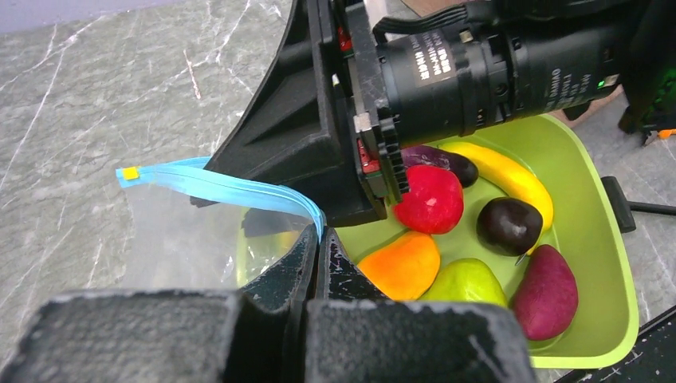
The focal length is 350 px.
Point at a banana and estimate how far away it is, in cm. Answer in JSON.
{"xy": [503, 171], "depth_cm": 41.1}
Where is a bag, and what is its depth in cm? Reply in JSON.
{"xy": [200, 254], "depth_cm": 36.6}
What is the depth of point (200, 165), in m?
0.201
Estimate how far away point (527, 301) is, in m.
0.331
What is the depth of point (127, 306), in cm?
3.3
